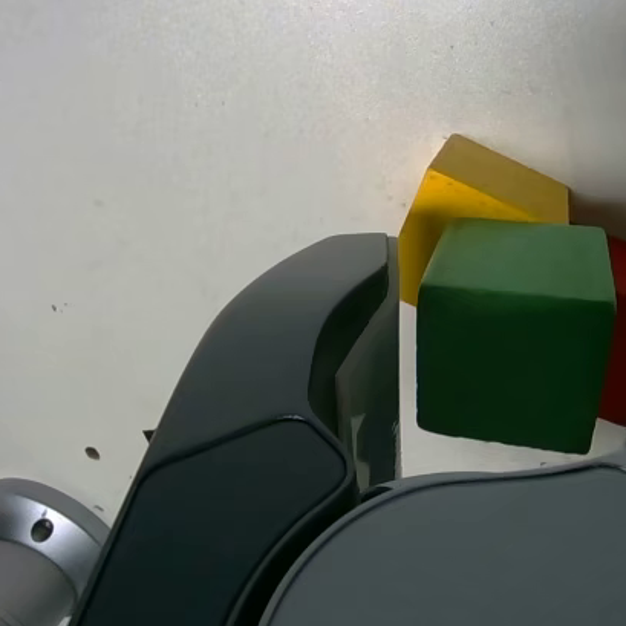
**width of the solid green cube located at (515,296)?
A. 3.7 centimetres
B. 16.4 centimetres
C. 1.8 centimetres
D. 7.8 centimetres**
A

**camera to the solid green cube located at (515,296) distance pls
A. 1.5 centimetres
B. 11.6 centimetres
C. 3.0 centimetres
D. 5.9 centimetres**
B

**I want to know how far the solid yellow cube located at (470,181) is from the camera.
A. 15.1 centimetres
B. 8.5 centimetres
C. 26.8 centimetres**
A

